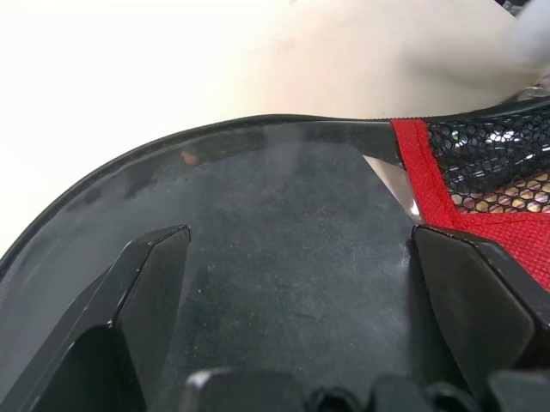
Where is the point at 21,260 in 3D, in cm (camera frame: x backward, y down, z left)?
(-10.9, 1.7, 8.2)

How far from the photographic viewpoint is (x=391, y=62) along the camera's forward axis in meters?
0.20

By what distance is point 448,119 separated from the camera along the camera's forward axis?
5.06 inches

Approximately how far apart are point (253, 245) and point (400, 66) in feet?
0.49

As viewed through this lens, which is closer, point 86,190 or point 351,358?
point 351,358

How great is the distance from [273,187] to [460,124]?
2.89 inches

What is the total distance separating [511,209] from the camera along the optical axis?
0.11 metres

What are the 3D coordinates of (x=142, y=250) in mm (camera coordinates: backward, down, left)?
(-75, 9, 30)

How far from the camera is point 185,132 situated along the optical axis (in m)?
0.14

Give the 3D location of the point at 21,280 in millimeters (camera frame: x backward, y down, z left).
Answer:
(-106, 23, 80)

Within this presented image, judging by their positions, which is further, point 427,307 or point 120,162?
point 120,162

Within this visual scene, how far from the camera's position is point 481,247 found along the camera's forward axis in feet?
0.24

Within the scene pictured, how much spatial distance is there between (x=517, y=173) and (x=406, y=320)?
6.7 cm

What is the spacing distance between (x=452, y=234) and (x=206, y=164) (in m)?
0.09

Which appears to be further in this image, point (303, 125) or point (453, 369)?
point (303, 125)

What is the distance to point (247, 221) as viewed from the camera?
115 mm

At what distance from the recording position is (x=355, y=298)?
0.10 m

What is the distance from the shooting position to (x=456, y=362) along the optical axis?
7.8 cm

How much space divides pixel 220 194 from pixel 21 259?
6.8cm

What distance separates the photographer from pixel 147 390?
67 mm

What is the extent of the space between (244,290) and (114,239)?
0.05 m
